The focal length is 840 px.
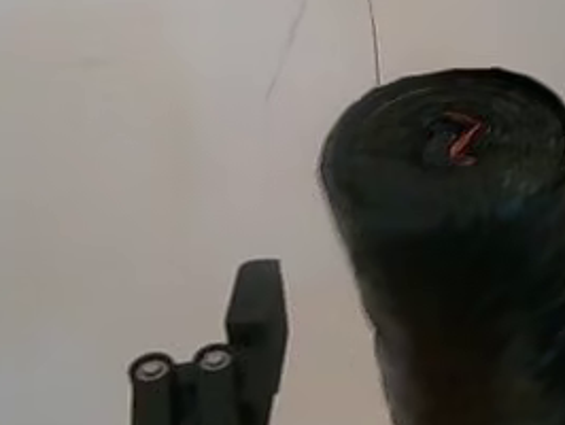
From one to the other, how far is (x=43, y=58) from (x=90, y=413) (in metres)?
0.134

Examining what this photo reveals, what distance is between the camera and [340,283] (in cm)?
43.4

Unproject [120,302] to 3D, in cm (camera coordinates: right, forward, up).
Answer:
(-6.2, 33.9, -3.5)

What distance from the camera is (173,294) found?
357 millimetres

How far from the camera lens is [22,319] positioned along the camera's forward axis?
312mm

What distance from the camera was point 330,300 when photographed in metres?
0.428

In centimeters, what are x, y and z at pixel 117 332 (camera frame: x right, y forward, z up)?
(-6.3, 34.1, -4.7)

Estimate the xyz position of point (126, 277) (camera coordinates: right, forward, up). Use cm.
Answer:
(-5.9, 34.0, -2.5)

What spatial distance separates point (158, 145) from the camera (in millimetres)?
344

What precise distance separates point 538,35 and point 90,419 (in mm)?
385

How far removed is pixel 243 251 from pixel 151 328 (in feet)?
0.180

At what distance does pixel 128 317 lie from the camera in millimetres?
344

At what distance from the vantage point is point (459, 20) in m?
0.484

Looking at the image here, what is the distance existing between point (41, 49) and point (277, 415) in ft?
0.667

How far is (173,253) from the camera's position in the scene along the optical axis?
1.165 feet

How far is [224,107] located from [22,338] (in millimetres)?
123

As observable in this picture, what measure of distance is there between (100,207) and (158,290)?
0.145 feet

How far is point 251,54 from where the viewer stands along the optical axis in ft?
1.221
